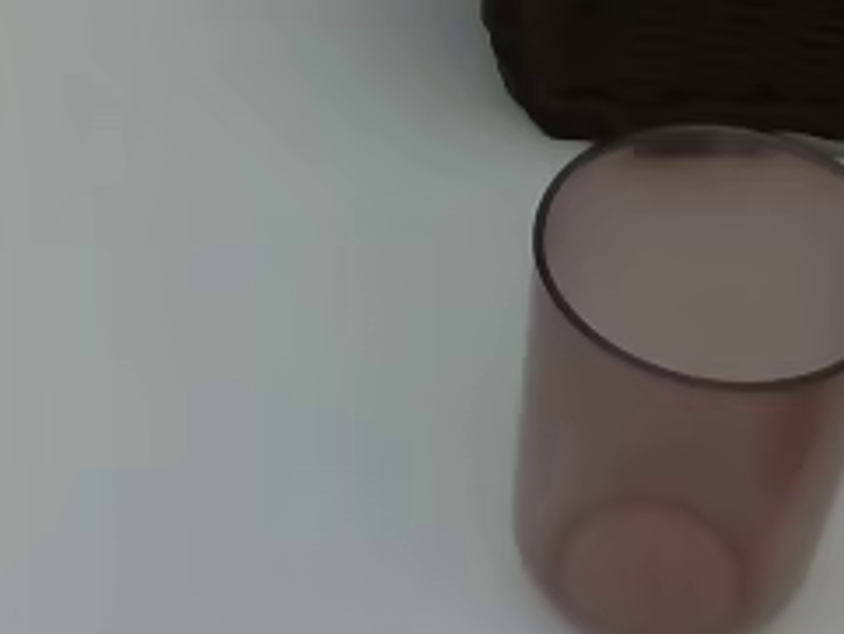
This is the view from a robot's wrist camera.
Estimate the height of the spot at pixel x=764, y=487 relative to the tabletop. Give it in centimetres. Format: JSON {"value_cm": 6.6}
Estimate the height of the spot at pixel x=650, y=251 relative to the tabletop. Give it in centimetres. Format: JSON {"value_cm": 7.6}
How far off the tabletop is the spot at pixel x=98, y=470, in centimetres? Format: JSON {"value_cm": 0.0}
